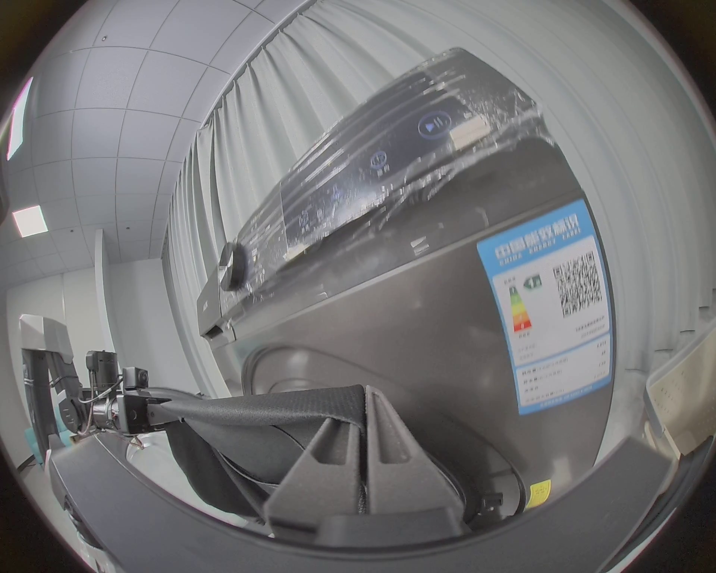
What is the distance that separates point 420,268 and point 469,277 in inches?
1.14

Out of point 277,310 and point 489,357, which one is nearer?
point 489,357

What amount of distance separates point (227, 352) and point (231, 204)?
1.211 metres

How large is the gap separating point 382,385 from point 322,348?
2.43 inches

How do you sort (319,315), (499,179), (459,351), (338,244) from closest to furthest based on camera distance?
(499,179), (459,351), (338,244), (319,315)

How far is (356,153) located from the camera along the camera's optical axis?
119mm

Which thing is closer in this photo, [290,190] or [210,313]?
[290,190]

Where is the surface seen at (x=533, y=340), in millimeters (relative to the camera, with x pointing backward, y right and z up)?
(-86, 99, -31)

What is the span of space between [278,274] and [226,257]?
10.7cm

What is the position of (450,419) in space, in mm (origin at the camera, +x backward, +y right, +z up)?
(-120, 69, -100)

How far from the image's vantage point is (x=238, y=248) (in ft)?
0.679

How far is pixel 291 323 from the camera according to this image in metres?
0.180

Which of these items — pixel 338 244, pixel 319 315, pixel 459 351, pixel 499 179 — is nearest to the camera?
pixel 499 179

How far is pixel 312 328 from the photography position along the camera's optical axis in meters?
0.167

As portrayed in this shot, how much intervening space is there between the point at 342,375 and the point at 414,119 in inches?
8.00

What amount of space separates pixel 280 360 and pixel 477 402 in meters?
0.209

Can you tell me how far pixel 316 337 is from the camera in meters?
0.168

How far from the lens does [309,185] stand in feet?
0.478

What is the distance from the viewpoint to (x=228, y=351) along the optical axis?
0.301m

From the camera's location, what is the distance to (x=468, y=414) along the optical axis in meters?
0.112

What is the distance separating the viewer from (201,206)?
122.8 centimetres

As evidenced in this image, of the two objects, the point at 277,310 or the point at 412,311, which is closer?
the point at 412,311

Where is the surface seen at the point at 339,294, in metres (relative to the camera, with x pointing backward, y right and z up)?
(-0.144, -0.015, -0.006)
